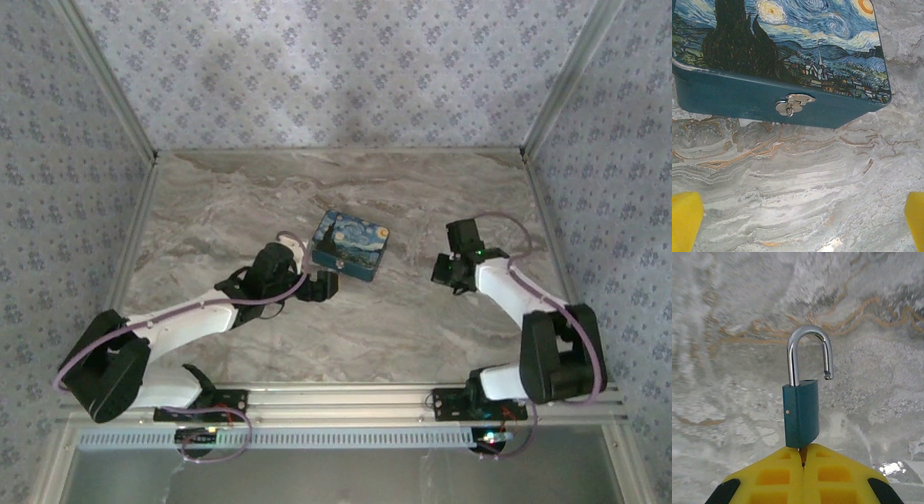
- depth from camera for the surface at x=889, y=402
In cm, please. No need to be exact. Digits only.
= 13
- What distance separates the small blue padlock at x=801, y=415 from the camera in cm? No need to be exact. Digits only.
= 8
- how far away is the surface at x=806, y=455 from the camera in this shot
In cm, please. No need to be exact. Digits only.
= 8
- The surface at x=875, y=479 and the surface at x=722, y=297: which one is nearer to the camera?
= surface at x=875, y=479
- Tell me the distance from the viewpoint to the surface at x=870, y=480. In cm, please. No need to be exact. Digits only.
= 6
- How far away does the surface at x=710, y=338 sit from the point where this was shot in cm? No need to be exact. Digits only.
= 14
